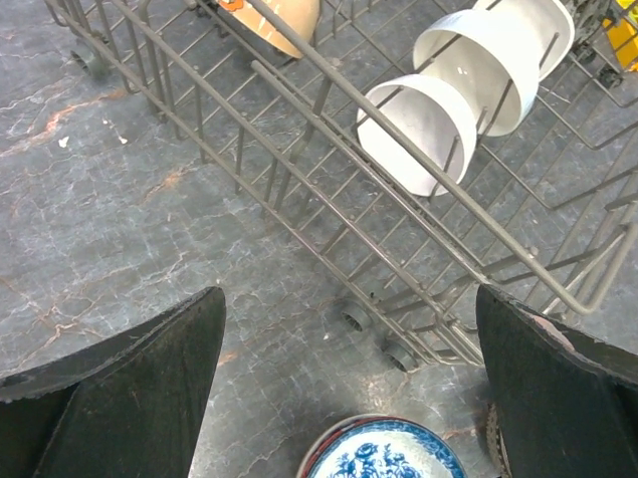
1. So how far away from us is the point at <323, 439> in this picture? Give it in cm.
30.6 cm
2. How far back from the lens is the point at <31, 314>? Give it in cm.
35.5 cm
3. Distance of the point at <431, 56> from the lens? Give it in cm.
40.0 cm
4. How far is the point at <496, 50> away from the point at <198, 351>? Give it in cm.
32.1 cm
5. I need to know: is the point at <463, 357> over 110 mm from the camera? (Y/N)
Y
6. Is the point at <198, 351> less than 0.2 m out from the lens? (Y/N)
Y
